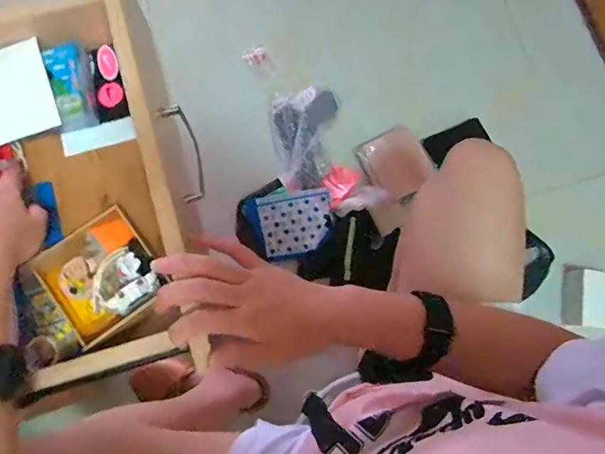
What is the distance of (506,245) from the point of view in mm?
592

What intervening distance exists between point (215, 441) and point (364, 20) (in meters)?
1.044

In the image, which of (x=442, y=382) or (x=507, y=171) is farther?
(x=507, y=171)

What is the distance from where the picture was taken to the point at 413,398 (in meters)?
0.435

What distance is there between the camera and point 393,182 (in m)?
0.903

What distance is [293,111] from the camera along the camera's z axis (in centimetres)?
93.3

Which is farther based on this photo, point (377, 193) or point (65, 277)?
point (377, 193)

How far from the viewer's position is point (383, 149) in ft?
2.929

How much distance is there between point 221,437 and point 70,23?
53.1cm

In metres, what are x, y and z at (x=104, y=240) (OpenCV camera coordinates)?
(-0.187, 0.013, 0.441)

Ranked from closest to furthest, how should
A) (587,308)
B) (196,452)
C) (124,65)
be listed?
(124,65)
(196,452)
(587,308)

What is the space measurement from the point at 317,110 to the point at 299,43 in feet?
1.822

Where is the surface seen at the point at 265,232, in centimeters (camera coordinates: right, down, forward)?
(-7.3, 1.1, 92.4)

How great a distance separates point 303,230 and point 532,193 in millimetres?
507

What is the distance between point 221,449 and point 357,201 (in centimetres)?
47.6

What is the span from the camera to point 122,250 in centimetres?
44.8

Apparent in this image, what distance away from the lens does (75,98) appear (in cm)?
48.2

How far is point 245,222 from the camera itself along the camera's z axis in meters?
0.930

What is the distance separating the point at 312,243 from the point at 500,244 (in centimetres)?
38.8

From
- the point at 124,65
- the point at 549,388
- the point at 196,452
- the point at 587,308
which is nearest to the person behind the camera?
the point at 549,388

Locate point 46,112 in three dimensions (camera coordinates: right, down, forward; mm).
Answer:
(-263, -118, 479)

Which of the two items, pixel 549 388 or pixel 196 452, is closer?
pixel 549 388

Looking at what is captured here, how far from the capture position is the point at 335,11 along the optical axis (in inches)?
48.60
